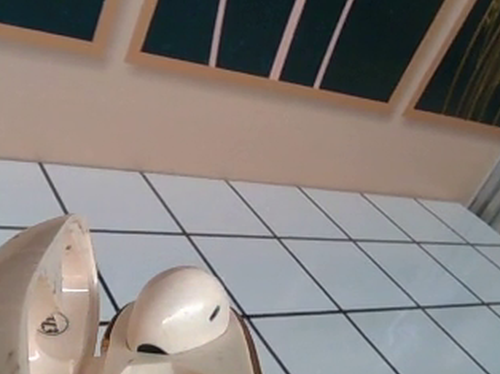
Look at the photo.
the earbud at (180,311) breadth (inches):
0.6
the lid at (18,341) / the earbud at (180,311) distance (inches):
1.2
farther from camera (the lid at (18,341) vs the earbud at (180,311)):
earbud
